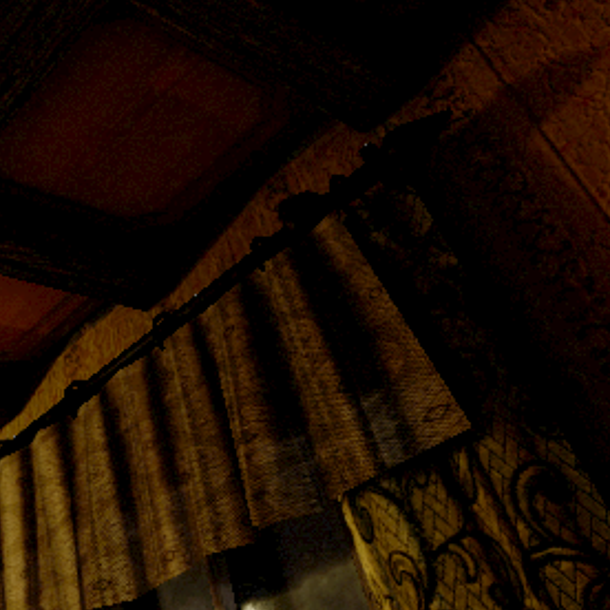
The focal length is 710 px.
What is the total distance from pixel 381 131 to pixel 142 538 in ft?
3.50

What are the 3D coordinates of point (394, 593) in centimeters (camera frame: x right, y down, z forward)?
(13, 45, 131)

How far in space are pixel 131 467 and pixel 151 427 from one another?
0.10 metres

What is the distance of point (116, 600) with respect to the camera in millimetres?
1650

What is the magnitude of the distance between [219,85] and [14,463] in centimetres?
123

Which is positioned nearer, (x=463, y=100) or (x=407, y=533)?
(x=407, y=533)

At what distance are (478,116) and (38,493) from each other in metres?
1.44

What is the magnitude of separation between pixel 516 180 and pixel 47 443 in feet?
4.43

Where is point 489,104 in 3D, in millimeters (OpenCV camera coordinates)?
(376, -425, 1526)

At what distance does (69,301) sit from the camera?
2170 mm

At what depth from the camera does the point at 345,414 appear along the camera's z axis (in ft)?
4.44

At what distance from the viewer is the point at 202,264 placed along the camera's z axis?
200cm

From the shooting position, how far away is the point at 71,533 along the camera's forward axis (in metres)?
1.81

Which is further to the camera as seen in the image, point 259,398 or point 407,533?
point 259,398

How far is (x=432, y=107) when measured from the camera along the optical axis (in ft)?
5.28

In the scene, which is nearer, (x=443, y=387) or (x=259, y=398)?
(x=443, y=387)

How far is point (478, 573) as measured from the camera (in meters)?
1.26

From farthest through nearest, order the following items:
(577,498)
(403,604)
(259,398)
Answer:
(259,398) → (403,604) → (577,498)

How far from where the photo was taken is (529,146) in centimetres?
146

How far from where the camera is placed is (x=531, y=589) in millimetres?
1174

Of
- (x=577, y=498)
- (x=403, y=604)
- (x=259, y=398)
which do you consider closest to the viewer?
(x=577, y=498)

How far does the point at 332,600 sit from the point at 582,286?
82cm

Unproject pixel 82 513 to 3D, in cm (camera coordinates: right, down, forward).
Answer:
(-54, 49, 175)
